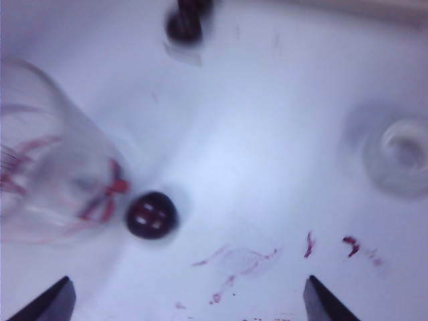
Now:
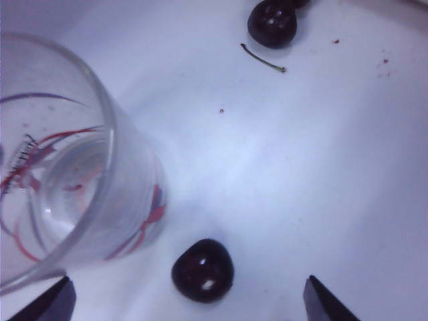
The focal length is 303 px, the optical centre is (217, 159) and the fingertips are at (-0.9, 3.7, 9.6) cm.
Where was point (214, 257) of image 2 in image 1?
[160, 204]
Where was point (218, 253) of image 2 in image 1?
[162, 200]
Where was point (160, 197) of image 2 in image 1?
[120, 172]
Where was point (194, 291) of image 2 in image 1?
[144, 231]
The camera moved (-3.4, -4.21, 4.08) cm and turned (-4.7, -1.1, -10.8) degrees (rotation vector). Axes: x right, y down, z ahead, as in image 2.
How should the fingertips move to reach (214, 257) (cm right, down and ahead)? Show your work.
Same point in image 1: (160, 204)
Lens distortion: small
With the camera's turn undone = (160, 204) rotated by (4.7, 1.1, 10.8) degrees = (161, 168)
Disparity in y = 168 − 257 = -89 px
Pixels from centre = 168 − 159 = 9 px
Depth = (focal length × move down − pixels from centre × move ahead) / disparity = (303 × (-4.21) − 9 × 4.08) / (-89) = (-1275.63 − 36.72) / (-89) = -1312.35 / (-89) = 14.7 cm
Right of the camera = (x − centre x) × depth / focal length = (214 − 217) × 14.7 / 303 = -0.1 cm
Down from the camera = (y − centre y) × depth / focal length = (257 − 159) × 14.7 / 303 = 4.8 cm
From the fingertips = (right, down, depth) − fingertips = (-0.1, 4.8, 14.7) − (-0.9, 3.7, 9.6) = (0.8, 1.1, 5.1) cm
Between the fingers? no
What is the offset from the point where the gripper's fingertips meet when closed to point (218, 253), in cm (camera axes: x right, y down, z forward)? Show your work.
Same point in image 1: (162, 200)
Lens distortion: small
With the camera's turn undone = (162, 200) rotated by (4.7, 1.1, 10.8) degrees = (164, 165)
Disparity in y = 165 − 253 = -88 px
Pixels from centre = 165 − 159 = 6 px
Depth = (focal length × move down − pixels from centre × move ahead) / disparity = (303 × (-4.21) − 6 × 4.08) / (-88) = (-1275.63 − 24.48) / (-88) = -1300.11 / (-88) = 14.8 cm
Right of the camera = (x − centre x) × depth / focal length = (218 − 217) × 14.8 / 303 = 0.0 cm
Down from the camera = (y − centre y) × depth / focal length = (253 − 159) × 14.8 / 303 = 4.6 cm
From the fingertips = (right, down, depth) − fingertips = (0.0, 4.6, 14.8) − (-0.9, 3.7, 9.6) = (0.9, 0.9, 5.2) cm
Between the fingers? no
